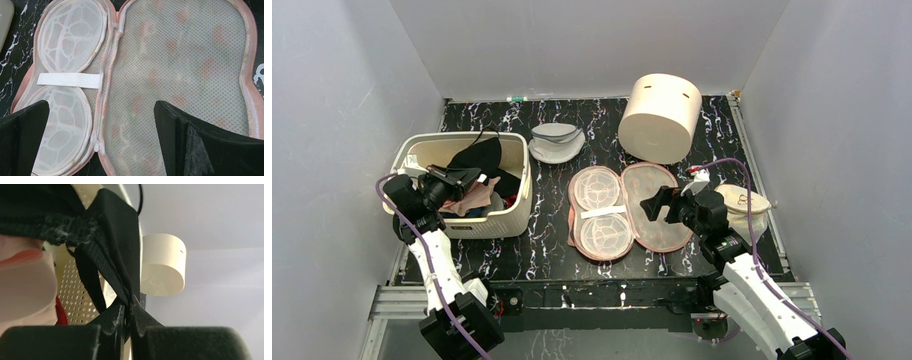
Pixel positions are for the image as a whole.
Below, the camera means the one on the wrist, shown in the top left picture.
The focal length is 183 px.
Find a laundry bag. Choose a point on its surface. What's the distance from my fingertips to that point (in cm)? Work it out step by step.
Where the fingertips would meet: pixel (100, 103), depth ≈ 14.9 cm
Laundry bag: pixel (180, 73), depth ≈ 24.3 cm
Ahead = object depth − fingertip depth = 24.3 − 14.9 = 9.4 cm
Right of the fingertips ≈ 10.1 cm
Down from the fingertips ≈ -3.0 cm
Straight-line distance = √(ahead² + right² + down²) = √(9.4² + 10.1² + (-3.0)²) = 14.1 cm
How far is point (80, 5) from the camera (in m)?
0.32
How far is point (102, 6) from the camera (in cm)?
29.2
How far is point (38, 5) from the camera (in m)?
0.41
